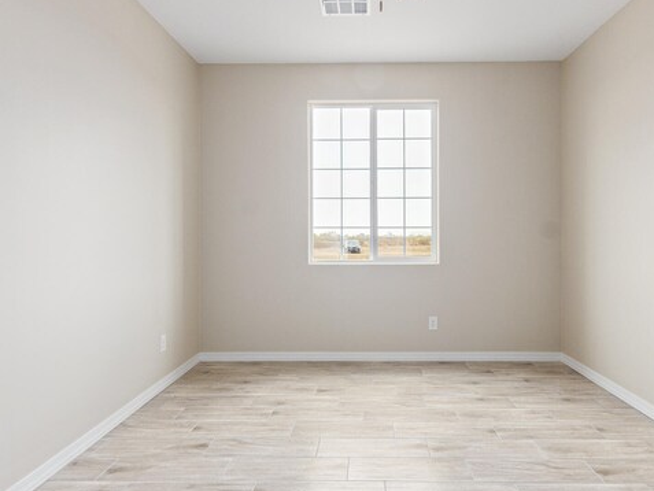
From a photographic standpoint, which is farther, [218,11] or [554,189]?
[554,189]

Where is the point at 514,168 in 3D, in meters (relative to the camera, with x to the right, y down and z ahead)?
(1.70, -0.70, 4.93)

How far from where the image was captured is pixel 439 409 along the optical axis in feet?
11.9

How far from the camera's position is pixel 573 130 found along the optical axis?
463 centimetres

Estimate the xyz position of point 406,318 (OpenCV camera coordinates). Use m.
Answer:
(0.73, 0.67, 5.04)

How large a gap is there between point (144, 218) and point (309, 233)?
64.0 inches

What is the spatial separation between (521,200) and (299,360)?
97.6 inches

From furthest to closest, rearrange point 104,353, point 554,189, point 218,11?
point 554,189
point 218,11
point 104,353

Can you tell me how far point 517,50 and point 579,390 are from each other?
2802mm

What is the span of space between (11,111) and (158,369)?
2.28 m

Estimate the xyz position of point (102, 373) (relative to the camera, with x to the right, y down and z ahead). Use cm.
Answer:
(-128, 73, 328)

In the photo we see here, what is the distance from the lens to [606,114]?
3996 millimetres

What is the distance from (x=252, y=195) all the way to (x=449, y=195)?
1.78m

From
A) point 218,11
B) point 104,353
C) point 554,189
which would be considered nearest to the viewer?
point 104,353

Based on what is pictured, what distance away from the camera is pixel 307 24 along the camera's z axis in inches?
162

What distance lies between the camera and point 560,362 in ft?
16.0

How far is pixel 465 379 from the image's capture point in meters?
4.38

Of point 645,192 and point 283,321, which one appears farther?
point 283,321

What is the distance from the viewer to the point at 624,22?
12.1 ft

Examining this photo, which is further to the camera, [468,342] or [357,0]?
[468,342]

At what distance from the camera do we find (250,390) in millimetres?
4179

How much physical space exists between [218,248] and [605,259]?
3.26m

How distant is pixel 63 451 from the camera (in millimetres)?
2850
